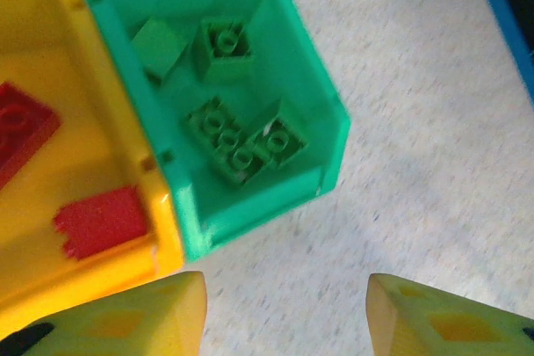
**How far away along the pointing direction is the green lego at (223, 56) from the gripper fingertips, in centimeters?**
18.2 centimeters

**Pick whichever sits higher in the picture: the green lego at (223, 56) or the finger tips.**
the green lego at (223, 56)

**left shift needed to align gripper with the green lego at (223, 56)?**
yes

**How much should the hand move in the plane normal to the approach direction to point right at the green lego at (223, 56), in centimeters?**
left: 4.5 centimeters / up: 3.2 centimeters

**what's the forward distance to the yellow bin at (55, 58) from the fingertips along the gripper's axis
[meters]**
0.162 meters

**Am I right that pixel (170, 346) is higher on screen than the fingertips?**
no

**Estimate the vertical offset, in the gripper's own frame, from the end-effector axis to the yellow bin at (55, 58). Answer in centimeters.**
up: 3.4 centimeters

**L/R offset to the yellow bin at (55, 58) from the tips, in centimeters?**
left: 15.4 centimeters

